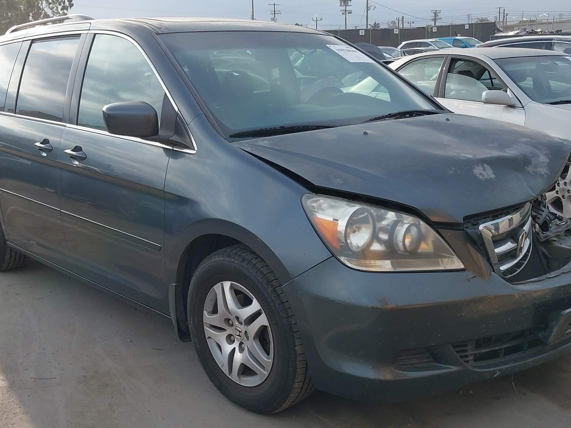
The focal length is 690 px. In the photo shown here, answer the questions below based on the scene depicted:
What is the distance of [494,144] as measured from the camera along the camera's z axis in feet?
11.0

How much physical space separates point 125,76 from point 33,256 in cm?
167

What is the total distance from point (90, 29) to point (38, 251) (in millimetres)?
1527

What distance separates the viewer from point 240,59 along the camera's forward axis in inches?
150

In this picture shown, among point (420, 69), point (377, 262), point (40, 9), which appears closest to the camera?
point (377, 262)

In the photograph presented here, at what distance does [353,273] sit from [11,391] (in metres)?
2.04

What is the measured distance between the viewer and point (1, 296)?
198 inches

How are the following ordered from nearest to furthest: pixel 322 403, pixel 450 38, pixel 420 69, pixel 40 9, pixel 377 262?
pixel 377 262
pixel 322 403
pixel 420 69
pixel 450 38
pixel 40 9

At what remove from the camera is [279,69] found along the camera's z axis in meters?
3.91

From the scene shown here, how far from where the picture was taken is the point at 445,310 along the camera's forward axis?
272 centimetres

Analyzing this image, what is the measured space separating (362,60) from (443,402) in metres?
2.24

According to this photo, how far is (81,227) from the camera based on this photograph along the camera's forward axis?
4057mm

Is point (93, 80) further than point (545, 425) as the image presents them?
Yes

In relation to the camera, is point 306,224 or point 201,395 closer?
point 306,224

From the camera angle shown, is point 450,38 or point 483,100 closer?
point 483,100

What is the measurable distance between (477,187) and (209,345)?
1455 millimetres

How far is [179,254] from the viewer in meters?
3.36

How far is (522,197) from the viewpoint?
121 inches

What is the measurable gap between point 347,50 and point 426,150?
151 centimetres

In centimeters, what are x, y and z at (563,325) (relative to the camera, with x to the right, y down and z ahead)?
(122, 49, 304)

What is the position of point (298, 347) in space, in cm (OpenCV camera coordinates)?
(5, 55, 288)

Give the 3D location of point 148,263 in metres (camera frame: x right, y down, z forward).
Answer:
(-0.71, 0.26, 3.59)

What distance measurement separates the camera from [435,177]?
293 centimetres
